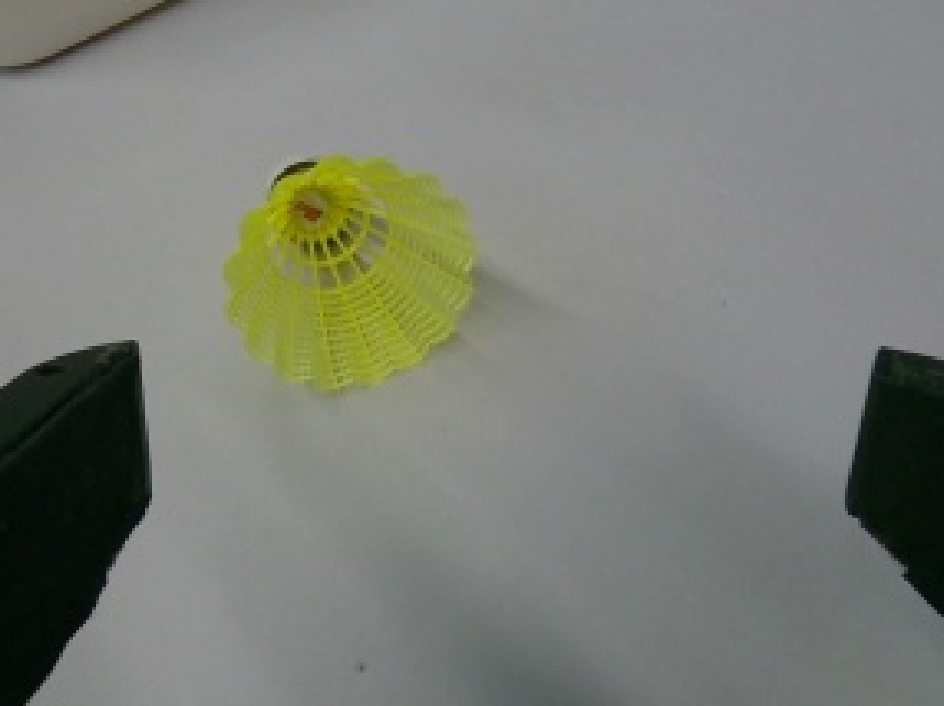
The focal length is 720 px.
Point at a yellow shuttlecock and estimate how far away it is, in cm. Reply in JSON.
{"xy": [351, 265], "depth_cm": 21.8}
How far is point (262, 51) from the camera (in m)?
0.327
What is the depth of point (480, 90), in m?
0.281
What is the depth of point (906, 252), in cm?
19.8
